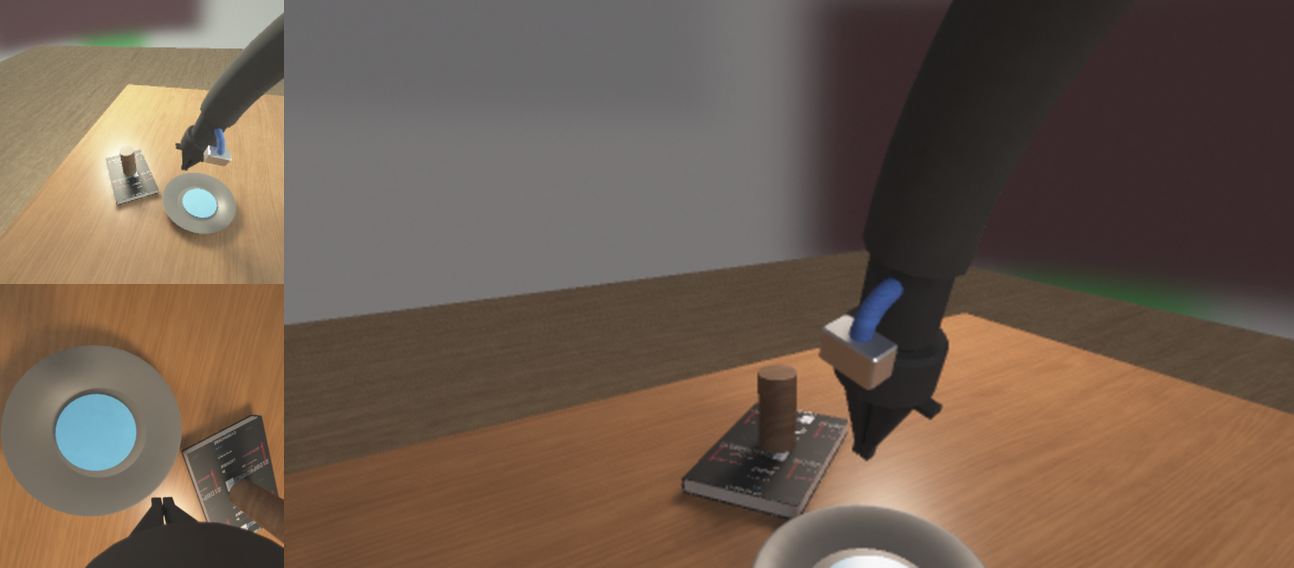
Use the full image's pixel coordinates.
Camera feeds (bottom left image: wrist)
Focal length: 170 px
Q: What's the camera's distance to the cylinder located at <259, 506>?
A: Approximately 0.201 metres.
Q: What's the camera's distance to the plate located at <45, 408>?
A: Approximately 0.172 metres.
Q: What's the camera's distance to the coaster located at <96, 432>?
A: Approximately 0.190 metres.
Q: What's the camera's distance to the book located at <229, 466>?
A: Approximately 0.236 metres.
